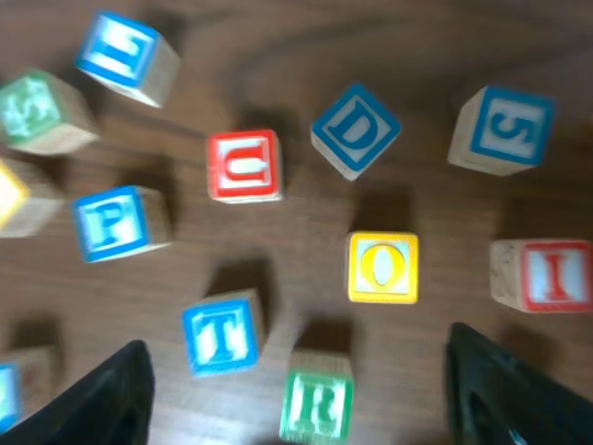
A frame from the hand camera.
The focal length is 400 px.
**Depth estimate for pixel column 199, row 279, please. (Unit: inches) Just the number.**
8.3

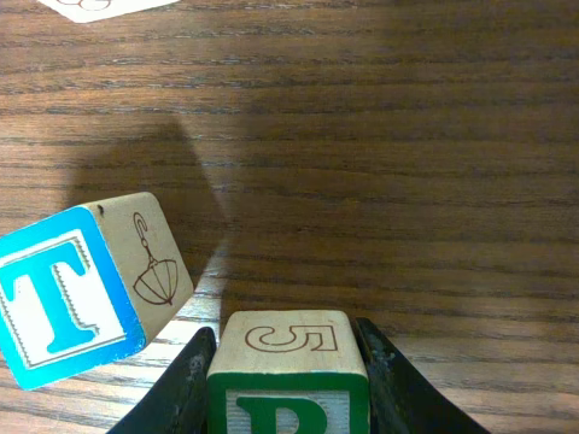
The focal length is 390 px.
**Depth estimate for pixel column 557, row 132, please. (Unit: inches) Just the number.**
3.6

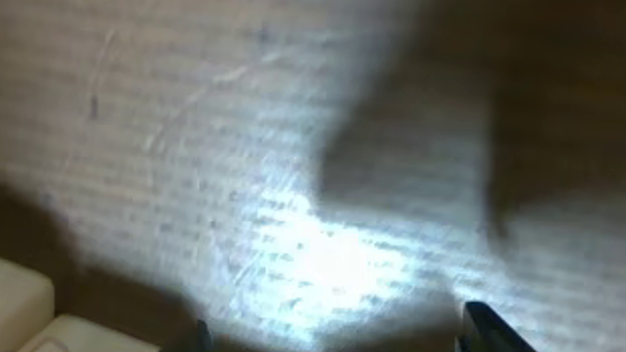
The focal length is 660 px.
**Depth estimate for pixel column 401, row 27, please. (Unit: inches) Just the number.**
4.2

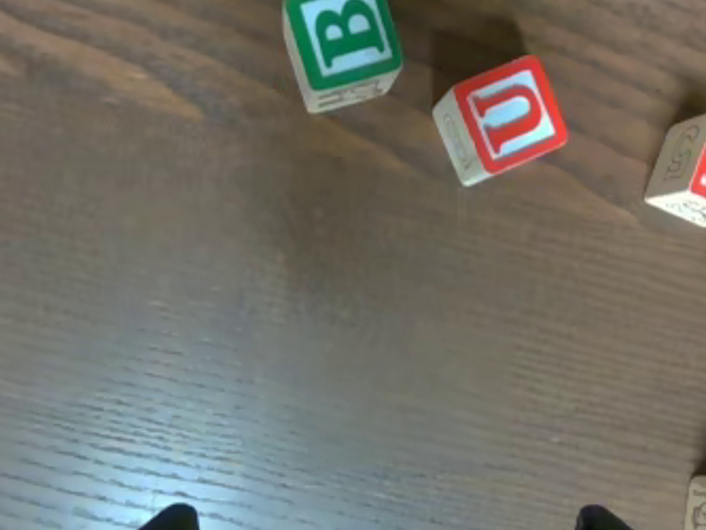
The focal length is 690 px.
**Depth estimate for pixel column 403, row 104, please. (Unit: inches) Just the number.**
9.6

